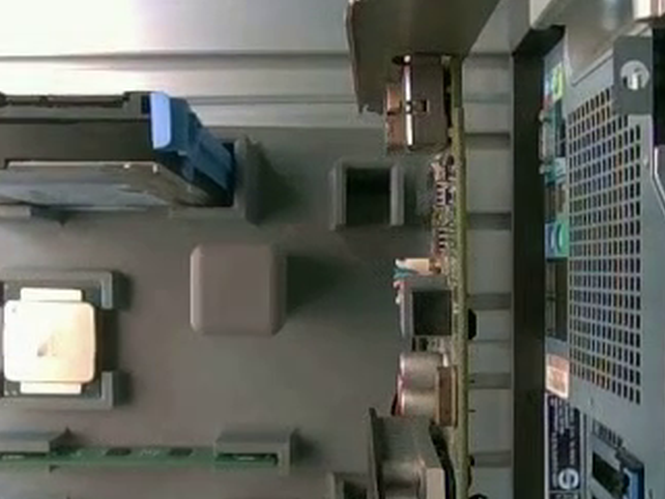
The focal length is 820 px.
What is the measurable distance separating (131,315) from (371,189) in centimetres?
13.3

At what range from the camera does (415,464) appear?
0.459ft

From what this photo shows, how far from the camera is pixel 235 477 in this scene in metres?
0.40

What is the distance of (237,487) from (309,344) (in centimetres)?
7.9

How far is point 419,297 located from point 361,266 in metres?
0.25

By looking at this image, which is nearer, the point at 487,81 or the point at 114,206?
the point at 114,206

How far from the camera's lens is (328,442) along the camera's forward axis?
400mm

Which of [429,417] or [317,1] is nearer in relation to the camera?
[429,417]

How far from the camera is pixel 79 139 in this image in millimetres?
253

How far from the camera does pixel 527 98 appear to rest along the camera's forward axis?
0.39 metres

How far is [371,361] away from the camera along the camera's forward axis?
401mm

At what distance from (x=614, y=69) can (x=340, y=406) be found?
0.709 ft

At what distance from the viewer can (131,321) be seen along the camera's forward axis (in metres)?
0.40

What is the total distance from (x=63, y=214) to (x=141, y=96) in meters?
0.17

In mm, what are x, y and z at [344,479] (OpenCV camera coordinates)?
(6, 113, 395)

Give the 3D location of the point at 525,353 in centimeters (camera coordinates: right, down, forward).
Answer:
(9.4, 5.0, 39.0)

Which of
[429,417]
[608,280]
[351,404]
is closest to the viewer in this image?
[429,417]

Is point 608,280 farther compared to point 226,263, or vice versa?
point 608,280

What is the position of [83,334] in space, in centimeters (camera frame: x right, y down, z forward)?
(-11.5, 4.0, 38.5)

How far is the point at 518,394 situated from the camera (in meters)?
0.39

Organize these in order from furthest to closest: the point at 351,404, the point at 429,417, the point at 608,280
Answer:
1. the point at 351,404
2. the point at 608,280
3. the point at 429,417

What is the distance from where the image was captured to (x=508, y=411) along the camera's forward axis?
0.40 meters

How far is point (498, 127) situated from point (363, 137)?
0.221 ft
